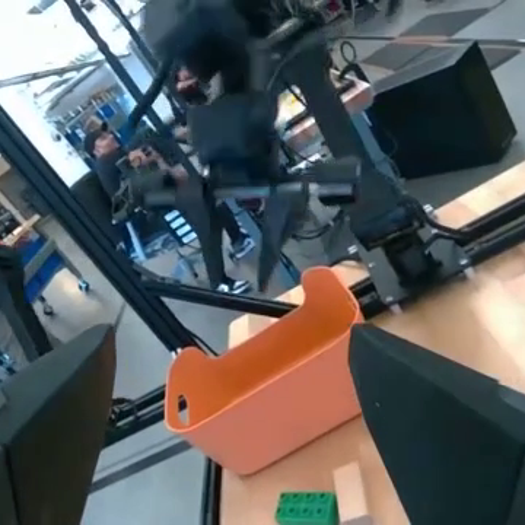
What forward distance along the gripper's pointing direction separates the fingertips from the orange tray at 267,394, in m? about 0.337 meters
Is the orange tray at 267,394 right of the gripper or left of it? right
